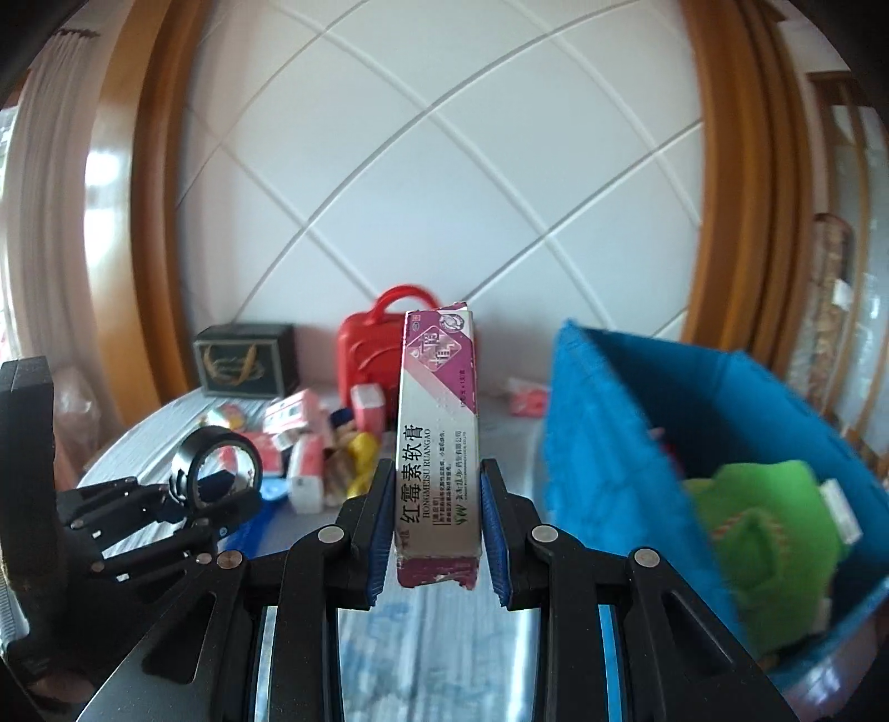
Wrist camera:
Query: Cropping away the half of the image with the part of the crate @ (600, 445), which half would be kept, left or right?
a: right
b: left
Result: b
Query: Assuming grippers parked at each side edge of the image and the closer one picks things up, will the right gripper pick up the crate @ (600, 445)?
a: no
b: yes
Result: b
